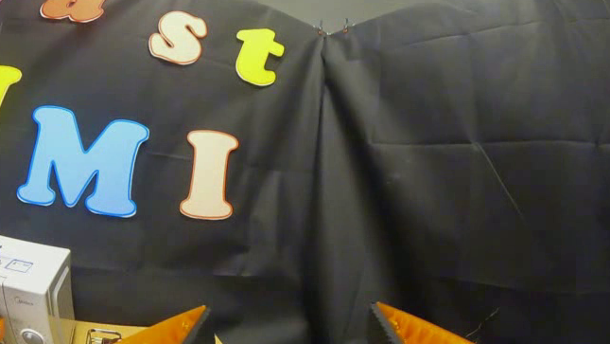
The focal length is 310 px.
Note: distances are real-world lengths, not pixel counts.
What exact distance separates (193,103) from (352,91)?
1.655 ft

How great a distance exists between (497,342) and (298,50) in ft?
4.052

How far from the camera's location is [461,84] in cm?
67.3

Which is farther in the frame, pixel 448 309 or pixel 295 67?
pixel 295 67

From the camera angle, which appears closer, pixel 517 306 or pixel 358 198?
pixel 517 306

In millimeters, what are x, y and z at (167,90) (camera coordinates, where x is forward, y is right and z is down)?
(816, -408, -282)

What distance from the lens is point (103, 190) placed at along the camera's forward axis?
685mm

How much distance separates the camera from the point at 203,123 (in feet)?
2.876

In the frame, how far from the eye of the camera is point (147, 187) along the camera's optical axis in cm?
76.0

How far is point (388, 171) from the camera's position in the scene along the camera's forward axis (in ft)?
2.582

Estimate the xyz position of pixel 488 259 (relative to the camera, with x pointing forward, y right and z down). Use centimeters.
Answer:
(55.0, 40.3, 20.9)

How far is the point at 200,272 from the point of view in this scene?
0.813 m

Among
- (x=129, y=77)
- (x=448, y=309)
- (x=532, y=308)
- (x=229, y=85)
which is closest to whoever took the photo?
(x=532, y=308)

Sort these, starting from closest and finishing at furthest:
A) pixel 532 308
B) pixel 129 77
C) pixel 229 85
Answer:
pixel 532 308, pixel 129 77, pixel 229 85

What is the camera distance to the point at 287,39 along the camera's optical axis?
1081 millimetres

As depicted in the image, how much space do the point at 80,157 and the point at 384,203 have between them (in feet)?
2.737

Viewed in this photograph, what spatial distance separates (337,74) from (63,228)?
1.022 meters

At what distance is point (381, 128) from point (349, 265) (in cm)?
44.5

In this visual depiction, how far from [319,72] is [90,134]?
32.22 inches

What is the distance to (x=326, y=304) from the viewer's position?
0.790 metres

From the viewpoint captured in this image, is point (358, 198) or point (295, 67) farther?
point (295, 67)

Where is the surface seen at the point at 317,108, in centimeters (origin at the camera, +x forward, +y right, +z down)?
(104.2, 4.4, -25.2)

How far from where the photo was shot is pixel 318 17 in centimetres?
129.9
